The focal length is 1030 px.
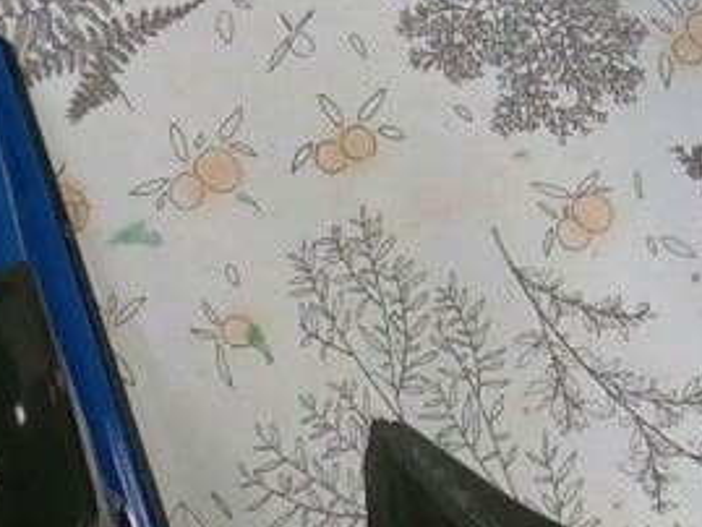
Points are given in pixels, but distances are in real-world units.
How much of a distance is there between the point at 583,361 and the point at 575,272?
0.073ft

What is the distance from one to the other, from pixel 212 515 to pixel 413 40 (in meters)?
0.134

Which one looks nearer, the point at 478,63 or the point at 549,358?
the point at 549,358

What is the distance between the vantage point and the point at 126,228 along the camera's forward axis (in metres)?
0.258

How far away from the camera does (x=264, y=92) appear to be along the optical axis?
272mm

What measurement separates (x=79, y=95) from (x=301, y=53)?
0.060m

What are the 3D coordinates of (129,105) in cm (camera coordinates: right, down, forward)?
(-5.9, -4.2, 26.7)

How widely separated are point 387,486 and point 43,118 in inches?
6.63

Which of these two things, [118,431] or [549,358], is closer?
[118,431]

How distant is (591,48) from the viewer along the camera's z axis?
0.284 metres

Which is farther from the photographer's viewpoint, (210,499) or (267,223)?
(267,223)

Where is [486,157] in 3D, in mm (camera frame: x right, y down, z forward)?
(33, -27, 272)

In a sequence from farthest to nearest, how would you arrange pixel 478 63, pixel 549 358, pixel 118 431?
pixel 478 63 → pixel 549 358 → pixel 118 431

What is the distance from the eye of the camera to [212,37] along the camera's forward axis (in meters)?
0.275

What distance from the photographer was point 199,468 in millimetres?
243

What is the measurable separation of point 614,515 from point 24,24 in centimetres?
19.5

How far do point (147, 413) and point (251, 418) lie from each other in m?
0.025

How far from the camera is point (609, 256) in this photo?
26.8 centimetres

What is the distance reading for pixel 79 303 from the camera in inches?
9.32

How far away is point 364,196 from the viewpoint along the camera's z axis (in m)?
0.266

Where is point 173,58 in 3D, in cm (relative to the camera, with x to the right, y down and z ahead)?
(-4.8, -5.5, 27.3)

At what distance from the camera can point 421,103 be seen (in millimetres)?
275

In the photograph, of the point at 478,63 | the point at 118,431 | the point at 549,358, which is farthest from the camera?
the point at 478,63
